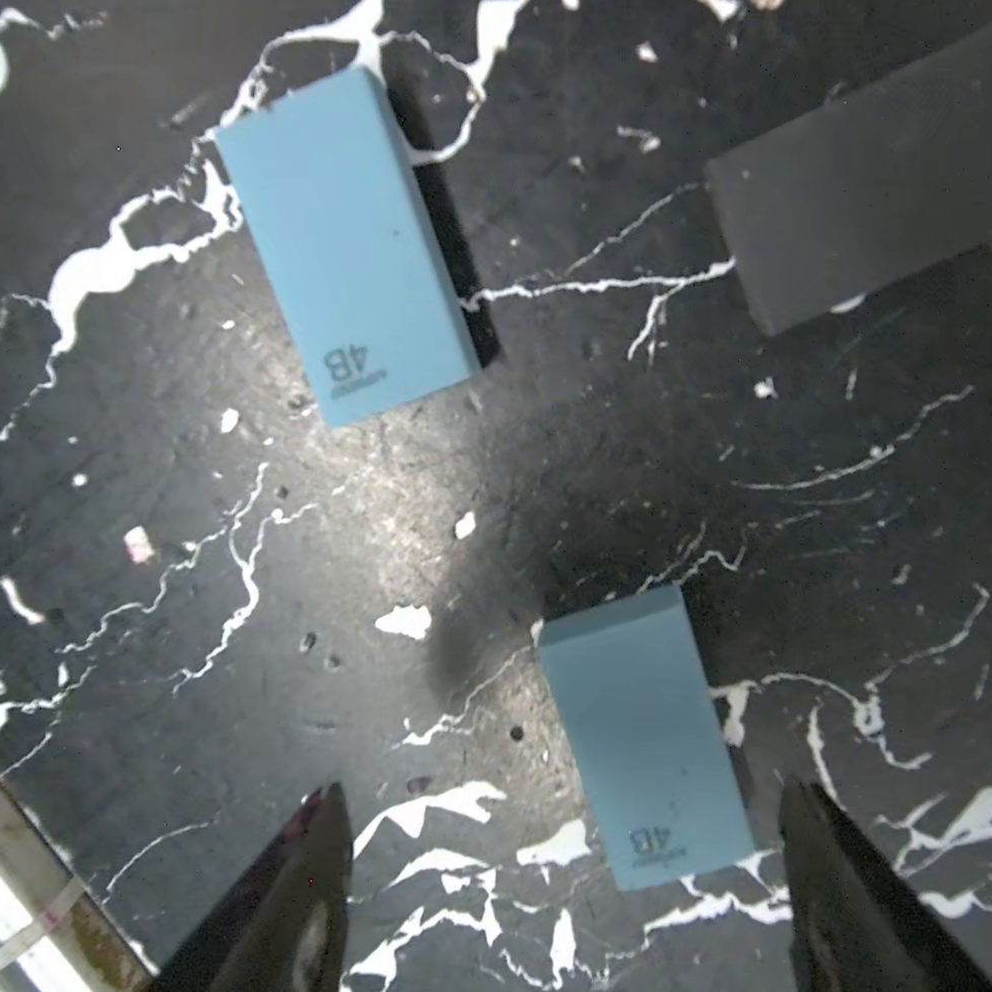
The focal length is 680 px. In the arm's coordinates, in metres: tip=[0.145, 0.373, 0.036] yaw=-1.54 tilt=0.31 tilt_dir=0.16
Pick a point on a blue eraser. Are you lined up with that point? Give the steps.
Blue eraser: pixel (320, 155)
Going straight down, the gripper lands at: (579, 746)
Offset right in the image: about -0.038 m
Offset up in the image: about 0.086 m
Image right, in the arm's axes = (cos(yaw), sin(yaw)) = (cos(-1.54), sin(-1.54)) = (0.031, -1.000)
Image up, in the arm's axes = (-sin(yaw), cos(yaw)) = (1.000, 0.031)
Move = offset right * image right + offset up * image up = -0.038 * (0.031, -1.000) + 0.086 * (1.000, 0.031) = (0.085, 0.041) m
Target = tip + move = (0.145, 0.373) + (0.085, 0.041) = (0.230, 0.414) m
Length of the move = sqrt(0.085^2 + 0.041^2) = 0.094 m
Lined up (within 0.02 m)? 0.094 >= 0.02, so no
